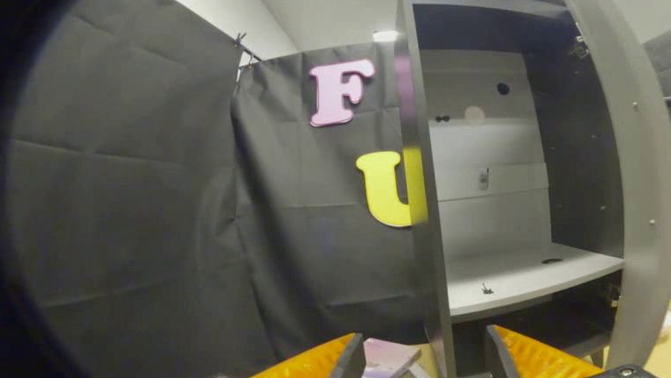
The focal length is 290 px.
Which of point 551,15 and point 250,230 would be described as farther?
point 250,230

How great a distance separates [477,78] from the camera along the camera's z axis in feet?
2.17

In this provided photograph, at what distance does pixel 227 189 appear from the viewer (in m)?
1.05

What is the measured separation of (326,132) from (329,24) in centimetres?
208.2

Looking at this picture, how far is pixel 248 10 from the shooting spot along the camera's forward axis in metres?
1.75

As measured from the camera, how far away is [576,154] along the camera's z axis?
45.7 cm

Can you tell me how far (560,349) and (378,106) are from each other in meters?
1.12

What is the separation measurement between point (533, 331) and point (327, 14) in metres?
2.98

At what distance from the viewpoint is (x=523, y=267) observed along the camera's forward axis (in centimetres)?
46.8

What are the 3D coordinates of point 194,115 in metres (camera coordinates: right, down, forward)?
(-0.555, -0.301, 0.943)

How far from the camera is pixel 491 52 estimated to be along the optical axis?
2.153 feet

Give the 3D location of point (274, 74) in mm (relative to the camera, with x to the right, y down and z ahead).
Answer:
(-319, -597, 1208)

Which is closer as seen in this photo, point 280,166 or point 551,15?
point 551,15

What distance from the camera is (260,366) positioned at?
854 mm

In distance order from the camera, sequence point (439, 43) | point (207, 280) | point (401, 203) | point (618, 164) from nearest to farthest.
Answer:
point (618, 164) < point (439, 43) < point (207, 280) < point (401, 203)

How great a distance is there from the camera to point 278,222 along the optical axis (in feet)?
3.47

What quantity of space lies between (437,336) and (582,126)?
58.8cm

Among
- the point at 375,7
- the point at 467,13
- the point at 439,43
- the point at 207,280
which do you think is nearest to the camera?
the point at 467,13

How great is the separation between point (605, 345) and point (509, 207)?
0.49 metres

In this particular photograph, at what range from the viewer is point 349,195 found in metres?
1.05

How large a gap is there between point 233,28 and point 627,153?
2.17 m

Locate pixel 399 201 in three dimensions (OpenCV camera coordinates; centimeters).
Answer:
(23.7, 5.2, 101.4)

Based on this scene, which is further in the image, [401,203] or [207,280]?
[401,203]
